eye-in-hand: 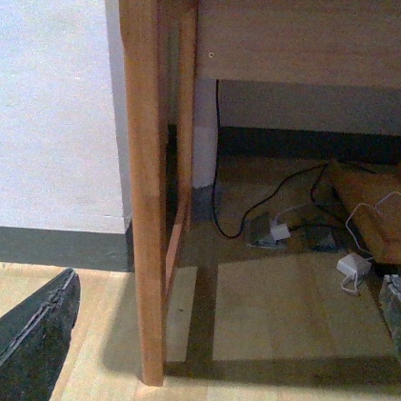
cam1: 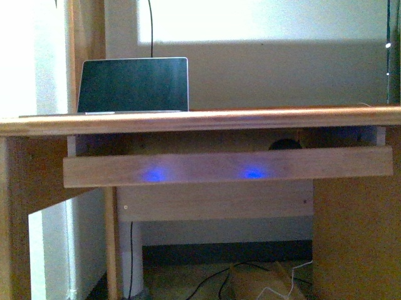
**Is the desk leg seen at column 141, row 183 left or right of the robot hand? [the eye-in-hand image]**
left

